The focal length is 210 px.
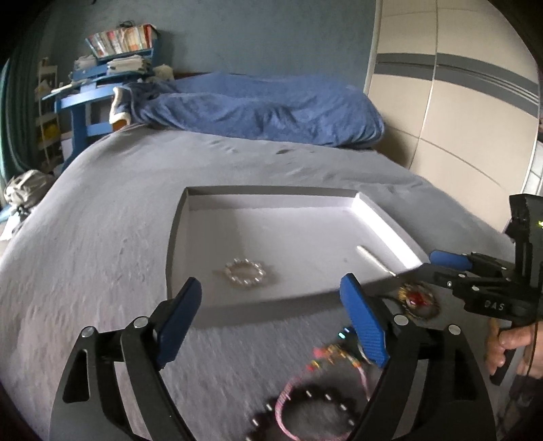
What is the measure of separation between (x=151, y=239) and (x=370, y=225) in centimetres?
32.7

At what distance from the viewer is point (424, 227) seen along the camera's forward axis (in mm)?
360

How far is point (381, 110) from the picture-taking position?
5.007ft

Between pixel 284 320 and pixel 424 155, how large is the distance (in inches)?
62.92

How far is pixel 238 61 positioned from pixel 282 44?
0.414m

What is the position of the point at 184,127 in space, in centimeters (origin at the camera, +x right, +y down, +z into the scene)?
(-38.7, -42.8, 79.6)

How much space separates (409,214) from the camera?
1.315 feet

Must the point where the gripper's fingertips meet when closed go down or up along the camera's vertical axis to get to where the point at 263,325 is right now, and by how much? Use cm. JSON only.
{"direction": "down", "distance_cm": 5.0}

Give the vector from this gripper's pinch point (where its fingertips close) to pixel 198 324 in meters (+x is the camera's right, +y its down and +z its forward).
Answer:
(-0.058, 0.044, 0.013)

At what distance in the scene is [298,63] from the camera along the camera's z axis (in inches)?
54.63

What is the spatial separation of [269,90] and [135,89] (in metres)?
0.696

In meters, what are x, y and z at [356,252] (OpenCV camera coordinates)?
(0.112, 0.038, 0.260)

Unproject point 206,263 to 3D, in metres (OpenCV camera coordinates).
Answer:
(-0.068, 0.041, 0.209)

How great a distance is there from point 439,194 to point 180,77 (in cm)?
179.7

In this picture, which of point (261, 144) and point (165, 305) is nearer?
point (165, 305)

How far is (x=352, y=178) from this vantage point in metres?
0.543

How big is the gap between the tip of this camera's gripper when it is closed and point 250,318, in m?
0.048

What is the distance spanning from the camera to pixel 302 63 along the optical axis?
1395mm

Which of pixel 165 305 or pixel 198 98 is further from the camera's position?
pixel 198 98

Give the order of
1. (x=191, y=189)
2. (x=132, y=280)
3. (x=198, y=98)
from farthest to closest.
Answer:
(x=198, y=98)
(x=191, y=189)
(x=132, y=280)

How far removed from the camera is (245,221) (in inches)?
11.18

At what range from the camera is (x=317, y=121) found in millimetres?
916

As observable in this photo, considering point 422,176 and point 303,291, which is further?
point 422,176

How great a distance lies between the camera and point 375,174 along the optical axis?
0.627 m

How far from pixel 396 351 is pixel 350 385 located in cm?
10.6

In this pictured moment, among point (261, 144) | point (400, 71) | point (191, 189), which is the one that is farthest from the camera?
point (400, 71)

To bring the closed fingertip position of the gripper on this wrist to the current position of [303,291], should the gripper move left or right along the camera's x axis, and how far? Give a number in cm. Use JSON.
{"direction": "right", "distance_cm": 3.1}
